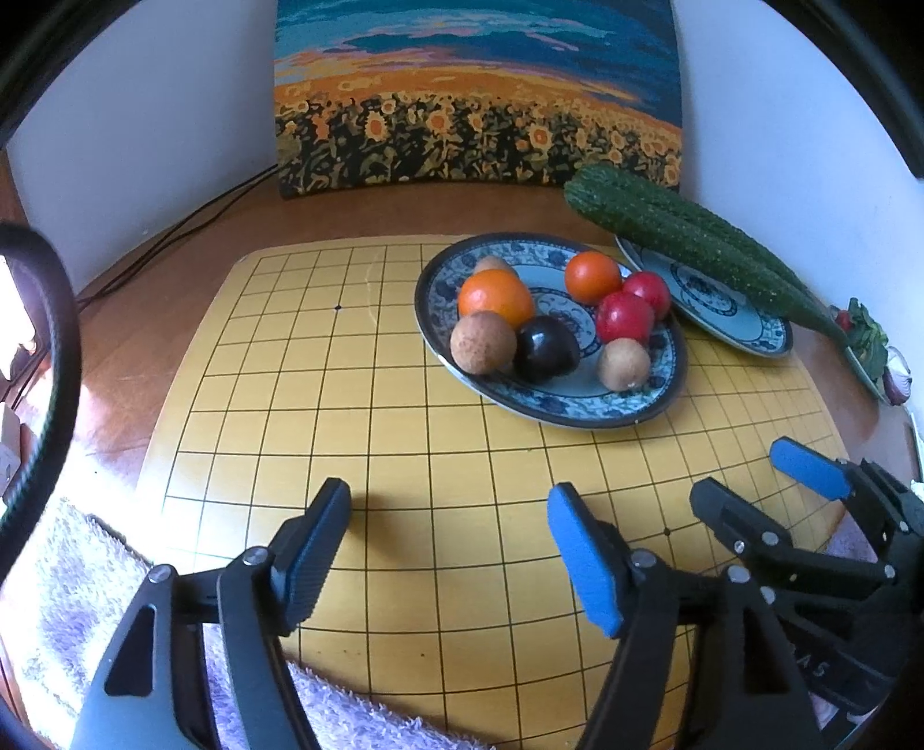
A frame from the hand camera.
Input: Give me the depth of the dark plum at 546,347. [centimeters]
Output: around 13.4 centimeters
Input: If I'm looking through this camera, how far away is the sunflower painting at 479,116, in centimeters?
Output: around 27.8 centimeters
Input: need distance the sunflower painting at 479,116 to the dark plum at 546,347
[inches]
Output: around 11.9 inches
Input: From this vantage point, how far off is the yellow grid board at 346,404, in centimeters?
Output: around 14.9 centimeters
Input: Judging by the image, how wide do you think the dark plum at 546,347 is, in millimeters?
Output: around 27 millimeters
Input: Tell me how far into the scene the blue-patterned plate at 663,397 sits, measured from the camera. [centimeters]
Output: around 14.1 centimeters
